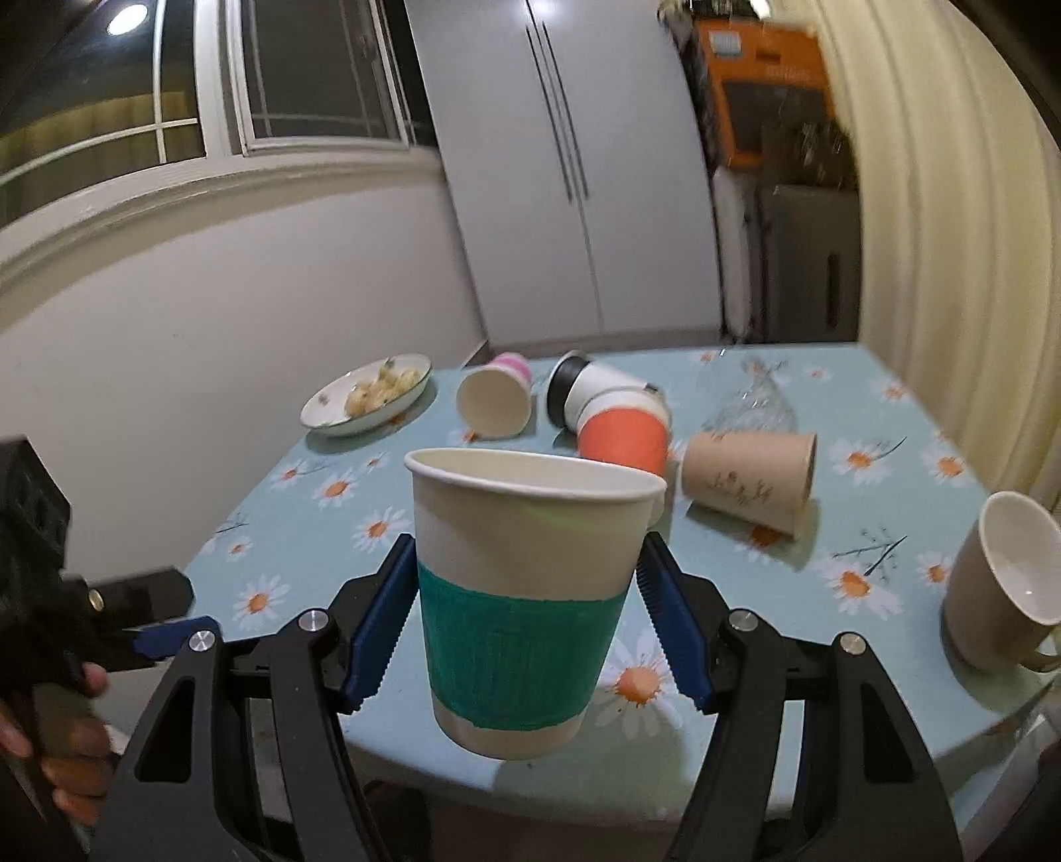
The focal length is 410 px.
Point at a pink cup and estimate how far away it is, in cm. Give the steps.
Pixel: (495, 393)
Edges: (457, 395), (531, 395)
Size in pixels = 531 - 457 = 74 px
Physical size ≈ 7.5 cm
Depth = focal length * physical size / size in pixels = 410 * 7.5 / 74 = 41.6 cm
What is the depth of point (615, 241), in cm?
140.7
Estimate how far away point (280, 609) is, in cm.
27.1
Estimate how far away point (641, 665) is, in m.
0.193
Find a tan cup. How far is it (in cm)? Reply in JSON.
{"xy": [756, 477], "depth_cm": 22.0}
